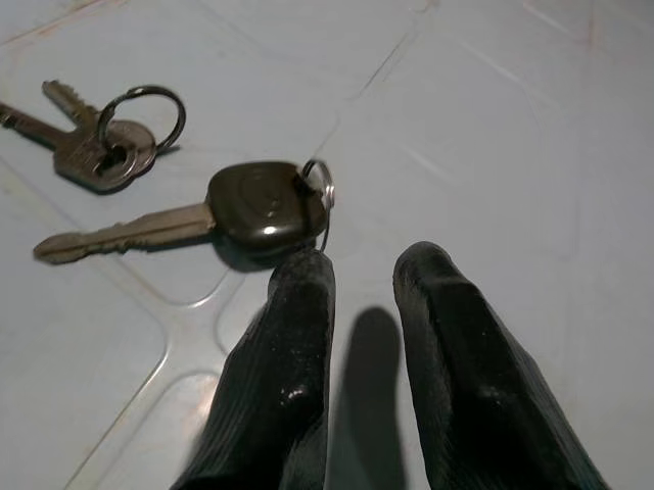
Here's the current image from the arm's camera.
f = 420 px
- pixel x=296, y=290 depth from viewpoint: 80 mm
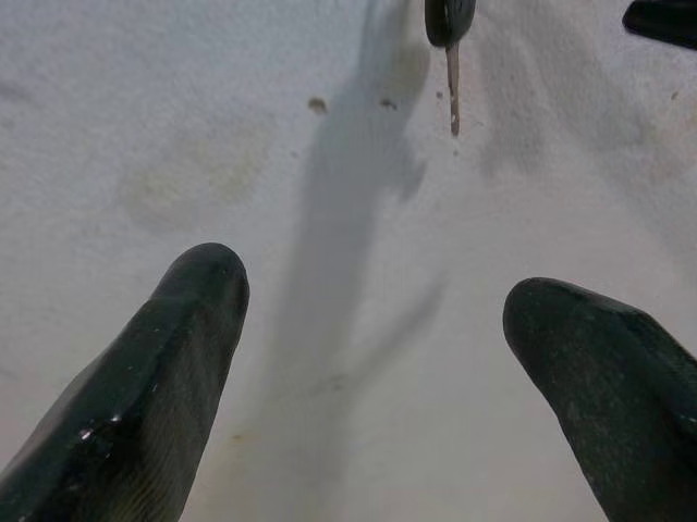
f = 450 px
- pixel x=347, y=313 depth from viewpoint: 273 mm
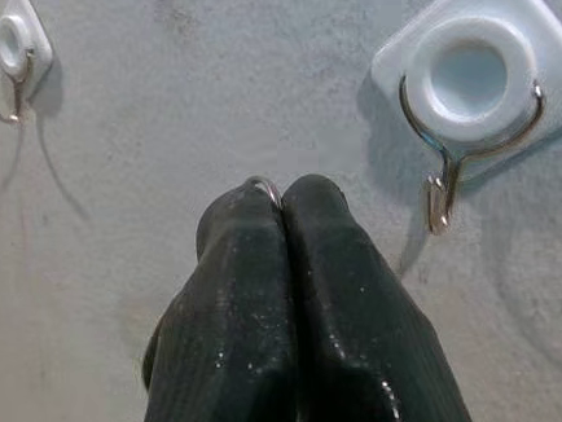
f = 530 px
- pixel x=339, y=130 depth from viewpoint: 160 mm
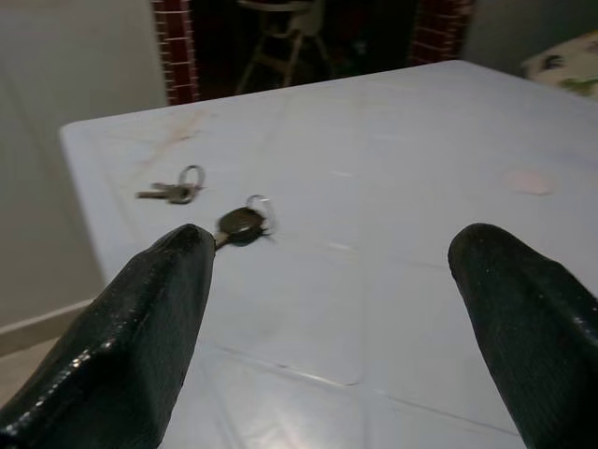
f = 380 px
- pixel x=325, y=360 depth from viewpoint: 209 mm
